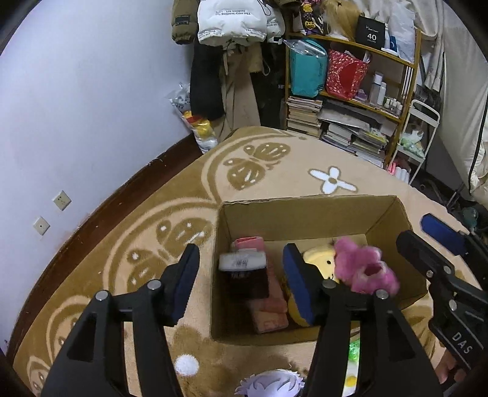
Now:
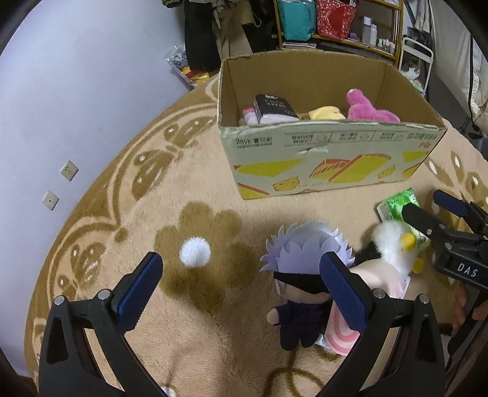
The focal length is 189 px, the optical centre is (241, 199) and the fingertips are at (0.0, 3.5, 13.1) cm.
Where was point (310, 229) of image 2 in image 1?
[273, 376]
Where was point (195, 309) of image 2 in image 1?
out of view
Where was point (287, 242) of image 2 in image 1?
[255, 381]
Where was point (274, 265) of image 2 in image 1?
[245, 393]
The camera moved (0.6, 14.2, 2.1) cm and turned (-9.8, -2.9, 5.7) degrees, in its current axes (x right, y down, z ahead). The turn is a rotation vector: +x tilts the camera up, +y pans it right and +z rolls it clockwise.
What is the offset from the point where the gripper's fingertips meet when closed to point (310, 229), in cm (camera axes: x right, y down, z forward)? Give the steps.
In image 1: (273, 376)
Lens distortion: too large to triangulate
Estimated depth: about 14.2 cm
Right of the camera: about 5.5 cm
Down from the camera: about 2.4 cm
Offset = (right, down, depth) - fingertips = (5.5, 2.4, 14.2) - (0.0, 3.5, 13.1) = (5.5, -1.1, 1.1) cm
Between the fingers? no
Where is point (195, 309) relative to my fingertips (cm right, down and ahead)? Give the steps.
In image 1: out of view, so can't triangulate
Estimated depth: about 16.1 cm
Right of the camera: about -4.5 cm
Down from the camera: about 10.9 cm
Offset = (right, down, depth) - fingertips = (-4.5, 10.9, 16.1) - (0.0, 3.5, 13.1) = (-4.5, 7.4, 3.0) cm
Between the fingers? no
